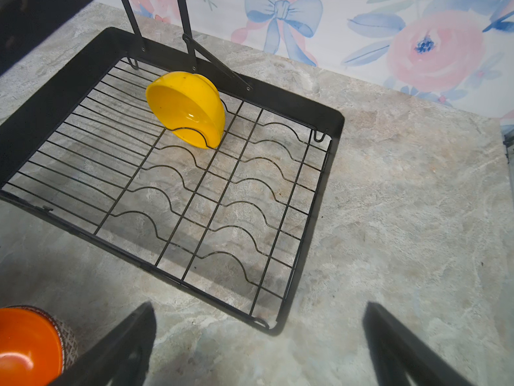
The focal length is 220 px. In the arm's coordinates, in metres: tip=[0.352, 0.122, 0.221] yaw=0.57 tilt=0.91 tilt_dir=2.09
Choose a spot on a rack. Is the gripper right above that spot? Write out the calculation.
Rack: pixel (208, 216)
Where the gripper would land: (247, 306)
Error right in the picture: about -0.059 m
Error up in the picture: about 0.109 m
Picture right, in the arm's axes = (cos(yaw), sin(yaw)) = (cos(0.57), sin(0.57)) = (0.842, 0.540)
Picture up, in the arm's axes = (-sin(yaw), cos(yaw)) = (-0.540, 0.842)
Move = error right * picture right + error up * picture up = -0.059 * (0.842, 0.540) + 0.109 * (-0.540, 0.842) = (-0.109, 0.060) m
New position = tip + move = (0.352, 0.122) + (-0.109, 0.060) = (0.243, 0.182) m
Distance to move = sqrt((-0.109)^2 + 0.060^2) = 0.124 m
Lined up (within 0.02 m)? 0.124 >= 0.02, so no
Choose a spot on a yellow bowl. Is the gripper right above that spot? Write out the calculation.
Yellow bowl: pixel (197, 100)
Where the gripper would land: (247, 306)
Error right in the picture: about -0.068 m
Error up in the picture: about 0.210 m
Picture right, in the arm's axes = (cos(yaw), sin(yaw)) = (cos(0.57), sin(0.57)) = (0.842, 0.540)
Picture up, in the arm's axes = (-sin(yaw), cos(yaw)) = (-0.540, 0.842)
Move = error right * picture right + error up * picture up = -0.068 * (0.842, 0.540) + 0.210 * (-0.540, 0.842) = (-0.171, 0.140) m
New position = tip + move = (0.352, 0.122) + (-0.171, 0.140) = (0.181, 0.262) m
Distance to move = sqrt((-0.171)^2 + 0.140^2) = 0.221 m
Lined up (within 0.02 m)? 0.221 >= 0.02, so no
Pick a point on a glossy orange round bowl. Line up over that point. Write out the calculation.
Glossy orange round bowl: pixel (17, 350)
Where the gripper would land: (247, 306)
Error right in the picture: about -0.226 m
Error up in the picture: about -0.036 m
Picture right, in the arm's axes = (cos(yaw), sin(yaw)) = (cos(0.57), sin(0.57)) = (0.842, 0.540)
Picture up, in the arm's axes = (-sin(yaw), cos(yaw)) = (-0.540, 0.842)
Move = error right * picture right + error up * picture up = -0.226 * (0.842, 0.540) + (-0.036) * (-0.540, 0.842) = (-0.171, -0.152) m
New position = tip + move = (0.352, 0.122) + (-0.171, -0.152) = (0.181, -0.030) m
Distance to move = sqrt((-0.171)^2 + (-0.152)^2) = 0.229 m
Lined up already (within 0.02 m)? 0.229 >= 0.02, so no
